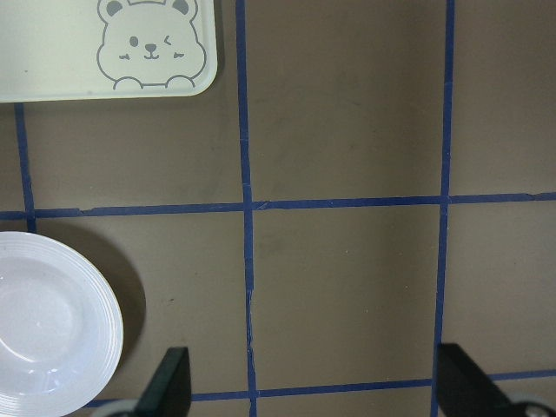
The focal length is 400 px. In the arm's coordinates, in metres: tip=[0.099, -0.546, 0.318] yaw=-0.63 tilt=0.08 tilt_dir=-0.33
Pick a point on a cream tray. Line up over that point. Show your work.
Cream tray: at (53, 51)
Where the gripper would land: (270, 233)
Gap right in the image ≈ -0.228 m
Gap up in the image ≈ 0.207 m
Image right, in the arm's axes = (cos(yaw), sin(yaw)) = (cos(-0.63), sin(-0.63)) = (0.808, -0.589)
Image up, in the arm's axes = (-sin(yaw), cos(yaw)) = (0.589, 0.808)
Move = gap right × image right + gap up × image up = -0.228 × (0.808, -0.589) + 0.207 × (0.589, 0.808) = (-0.062, 0.302) m
New position = tip + move = (0.099, -0.546) + (-0.062, 0.302) = (0.037, -0.244) m
Distance to move = √((-0.062)² + 0.302²) = 0.308 m
Already lined up (within 0.02 m)? 0.308 ≥ 0.02, so no
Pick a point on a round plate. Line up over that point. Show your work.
Round plate: at (44, 340)
Where the gripper would land: (270, 233)
Gap right in the image ≈ -0.271 m
Gap up in the image ≈ -0.119 m
Image right, in the arm's axes = (cos(yaw), sin(yaw)) = (cos(-0.63), sin(-0.63)) = (0.808, -0.589)
Image up, in the arm's axes = (-sin(yaw), cos(yaw)) = (0.589, 0.808)
Move = gap right × image right + gap up × image up = -0.271 × (0.808, -0.589) + (-0.119) × (0.589, 0.808) = (-0.289, 0.063) m
New position = tip + move = (0.099, -0.546) + (-0.289, 0.063) = (-0.190, -0.483) m
Distance to move = √((-0.289)² + 0.063²) = 0.296 m
Already lined up (within 0.02 m)? 0.296 ≥ 0.02, so no
